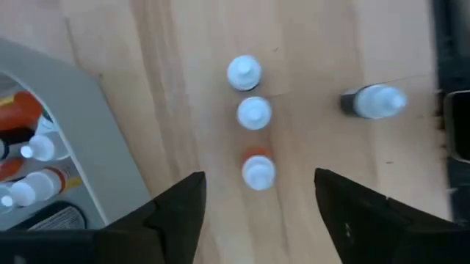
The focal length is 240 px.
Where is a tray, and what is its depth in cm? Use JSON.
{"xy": [96, 139], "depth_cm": 13.0}
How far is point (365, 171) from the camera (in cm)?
15.9
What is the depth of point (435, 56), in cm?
14.7
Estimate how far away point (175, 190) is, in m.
0.083
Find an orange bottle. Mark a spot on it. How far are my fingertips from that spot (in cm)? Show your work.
Where the fingertips would meet: pixel (259, 176), depth ≈ 11.0 cm
Orange bottle: pixel (257, 170), depth ≈ 12.2 cm
Forward = object depth - fingertip depth = 12.2 - 11.0 = 1.2 cm
Right of the fingertips ≈ 0.0 cm
Down from the fingertips ≈ -0.1 cm
Total distance = √(forward² + right² + down²) = √(1.2² + 0.0² + (-0.1)²) = 1.2 cm
